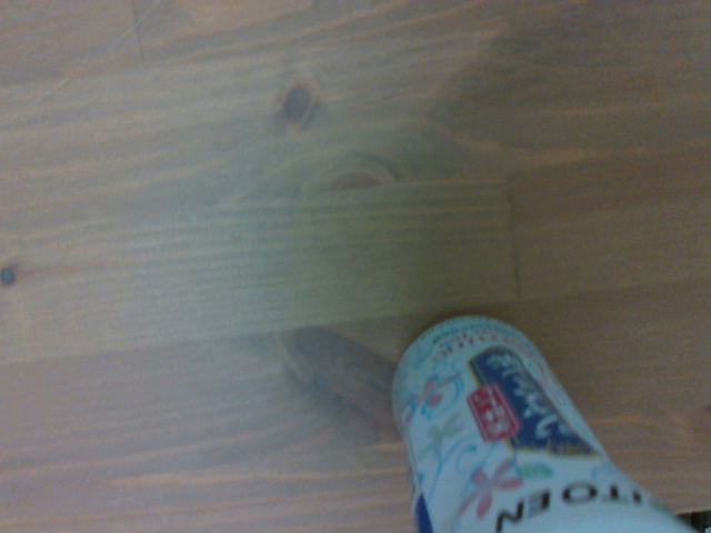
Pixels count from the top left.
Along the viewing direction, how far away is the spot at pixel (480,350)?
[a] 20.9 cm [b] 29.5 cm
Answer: a
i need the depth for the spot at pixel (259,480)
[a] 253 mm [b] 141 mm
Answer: a
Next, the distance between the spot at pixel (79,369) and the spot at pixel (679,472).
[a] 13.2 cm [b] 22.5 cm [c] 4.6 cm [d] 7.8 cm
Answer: b
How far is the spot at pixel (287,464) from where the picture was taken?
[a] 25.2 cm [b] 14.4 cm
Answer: a
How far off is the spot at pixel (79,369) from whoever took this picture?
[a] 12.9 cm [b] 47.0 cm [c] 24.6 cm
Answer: c
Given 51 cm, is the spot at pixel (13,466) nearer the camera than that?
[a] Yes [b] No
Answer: a
